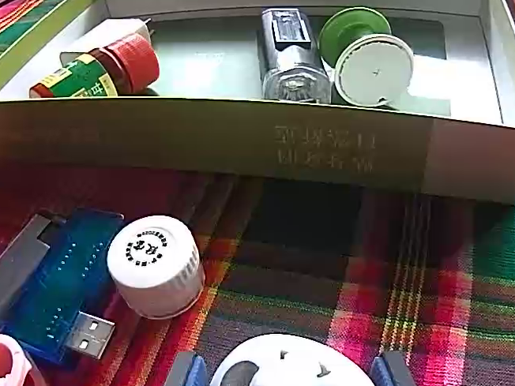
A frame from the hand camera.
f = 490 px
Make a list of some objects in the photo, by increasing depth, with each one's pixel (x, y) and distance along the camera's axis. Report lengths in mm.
- blue USB device: [51, 317], 134 mm
- white bottle cap: [154, 264], 135 mm
- white bottle cap: [377, 69], 184 mm
- clear plastic bottle: [294, 70], 185 mm
- green round cap: [348, 25], 193 mm

